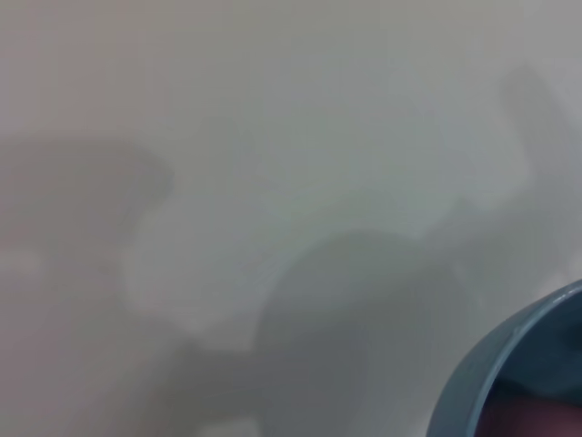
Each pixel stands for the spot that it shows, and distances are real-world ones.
What's the as-the-crow-flies distance from pixel [352, 260] to pixel [422, 144]? Answer in a sentence. -> A straight line from pixel [352, 260] to pixel [422, 144] would be 3.6 inches long.
What's the distance between pixel [426, 279] and pixel [137, 49]? Tell me briefly. -> Pixel [426, 279] and pixel [137, 49] sit about 8.1 inches from each other.
Depth reading at pixel [282, 224]? Tell me briefly. -> The camera is separated from pixel [282, 224] by 11.7 inches.
